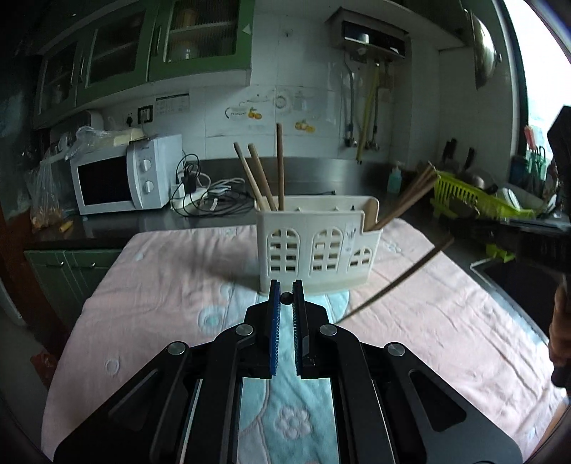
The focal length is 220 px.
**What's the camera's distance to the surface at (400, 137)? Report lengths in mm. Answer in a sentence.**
The surface at (400, 137) is at a depth of 984 millimeters.

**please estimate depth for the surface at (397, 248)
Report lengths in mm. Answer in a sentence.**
The distance between the lens and the surface at (397, 248) is 481 millimeters.

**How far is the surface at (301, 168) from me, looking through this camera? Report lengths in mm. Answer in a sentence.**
The surface at (301, 168) sits 1054 millimeters from the camera.

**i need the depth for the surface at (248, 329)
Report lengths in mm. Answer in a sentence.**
Looking through the camera, the surface at (248, 329) is about 78 millimeters away.

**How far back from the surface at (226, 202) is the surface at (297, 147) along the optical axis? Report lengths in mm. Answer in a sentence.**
Depth-wise, the surface at (297, 147) exceeds the surface at (226, 202) by 259 millimeters.

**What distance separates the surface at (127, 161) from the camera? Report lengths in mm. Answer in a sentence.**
The surface at (127, 161) is at a depth of 557 millimeters.

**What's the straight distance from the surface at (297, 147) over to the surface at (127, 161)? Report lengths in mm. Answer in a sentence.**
The real-world distance between the surface at (297, 147) and the surface at (127, 161) is approximately 761 millimeters.

